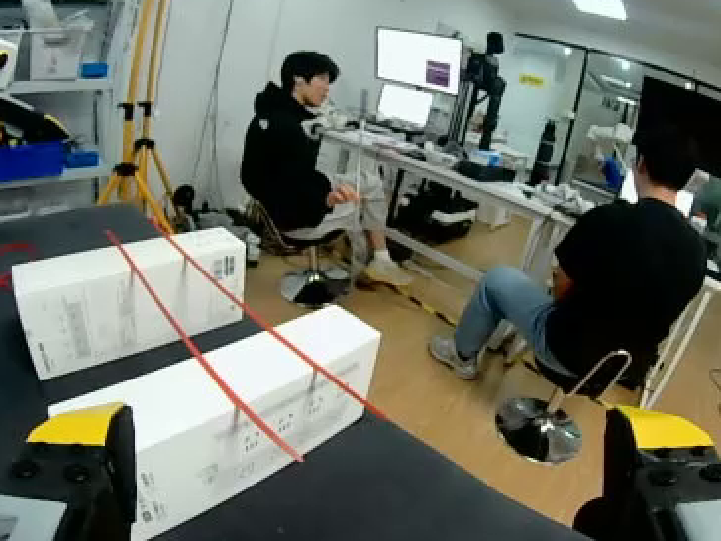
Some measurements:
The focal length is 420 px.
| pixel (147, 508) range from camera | 0.23 meters. |
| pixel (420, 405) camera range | 1.55 meters. |
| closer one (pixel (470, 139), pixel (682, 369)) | Pixel (682, 369). |
